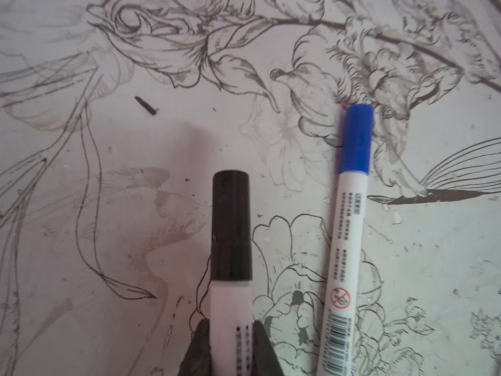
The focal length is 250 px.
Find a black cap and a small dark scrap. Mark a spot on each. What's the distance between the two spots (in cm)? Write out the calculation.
Black cap: at (231, 225), depth ≈ 7.9 cm
Small dark scrap: at (146, 105), depth ≈ 10.9 cm
Offset in the image plane ≈ 5.8 cm
Depth offset = 10.9 - 7.9 = 3.0 cm
Distance = √(offset in the image plane² + depth offset²) = √(5.8² + 3.0²) = 6.5 cm
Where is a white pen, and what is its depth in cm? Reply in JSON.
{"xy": [231, 309], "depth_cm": 7.4}
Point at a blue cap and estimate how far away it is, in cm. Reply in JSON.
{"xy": [357, 139], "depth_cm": 12.6}
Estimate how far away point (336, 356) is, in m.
0.11
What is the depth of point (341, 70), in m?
0.14
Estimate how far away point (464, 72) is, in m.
0.17
